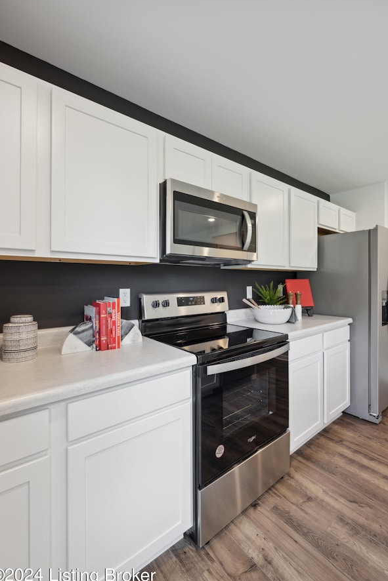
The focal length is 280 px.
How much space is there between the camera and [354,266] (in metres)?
2.60

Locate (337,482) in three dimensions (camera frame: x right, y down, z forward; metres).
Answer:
(0.91, 1.22, 1.76)

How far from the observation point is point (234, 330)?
2031 millimetres

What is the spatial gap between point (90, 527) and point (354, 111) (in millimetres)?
2743

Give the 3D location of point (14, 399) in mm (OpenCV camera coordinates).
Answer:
(-543, 329, 863)

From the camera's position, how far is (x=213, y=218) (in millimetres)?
1758

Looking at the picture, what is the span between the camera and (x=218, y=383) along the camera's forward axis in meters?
1.39

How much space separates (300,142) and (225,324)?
1.66 metres

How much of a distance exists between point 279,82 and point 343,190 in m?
2.35

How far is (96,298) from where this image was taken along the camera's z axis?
1.72 metres

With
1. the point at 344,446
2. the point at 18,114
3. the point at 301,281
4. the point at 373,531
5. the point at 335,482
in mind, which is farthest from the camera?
the point at 301,281

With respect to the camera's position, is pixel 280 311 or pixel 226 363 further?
pixel 280 311

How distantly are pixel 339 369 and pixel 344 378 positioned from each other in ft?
0.57

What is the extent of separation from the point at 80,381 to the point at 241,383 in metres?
0.85

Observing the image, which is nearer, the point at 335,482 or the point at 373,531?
the point at 373,531

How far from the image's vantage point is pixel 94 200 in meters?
1.38

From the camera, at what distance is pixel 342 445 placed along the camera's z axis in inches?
85.5

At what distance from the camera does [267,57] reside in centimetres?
146

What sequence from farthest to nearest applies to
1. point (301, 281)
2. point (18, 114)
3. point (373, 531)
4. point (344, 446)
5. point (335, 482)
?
1. point (301, 281)
2. point (344, 446)
3. point (335, 482)
4. point (373, 531)
5. point (18, 114)

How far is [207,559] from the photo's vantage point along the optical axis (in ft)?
4.23

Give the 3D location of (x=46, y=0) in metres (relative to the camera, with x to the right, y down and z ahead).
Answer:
(-0.62, -1.23, 1.19)

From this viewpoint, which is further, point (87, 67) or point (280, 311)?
point (280, 311)

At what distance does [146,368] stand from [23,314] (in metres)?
0.77
